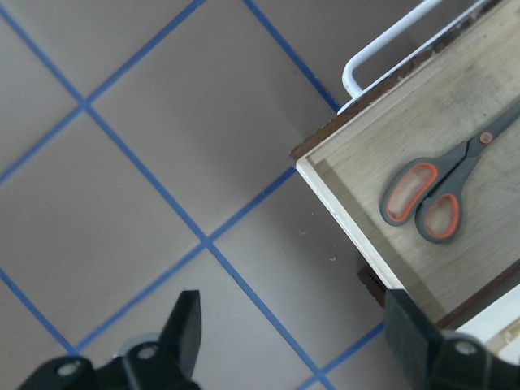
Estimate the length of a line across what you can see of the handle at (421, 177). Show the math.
Real span ≈ 3.3 cm
Opposite edges: (406, 164), (432, 187)
Span in the image = √((432 − 406)² + (187 − 164)²) = 35 px
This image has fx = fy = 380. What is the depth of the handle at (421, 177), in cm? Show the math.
Distance from the camera = focal length × real span ÷ span in the image = 380 × 3.3 ÷ 35 = 35.8 cm
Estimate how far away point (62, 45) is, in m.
0.49
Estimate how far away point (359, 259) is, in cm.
49.0
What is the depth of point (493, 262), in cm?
35.3
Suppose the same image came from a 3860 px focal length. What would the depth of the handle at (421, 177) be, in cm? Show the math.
Distance from the camera = focal length × real span ÷ span in the image = 3860 × 3.3 ÷ 35 = 363.9 cm
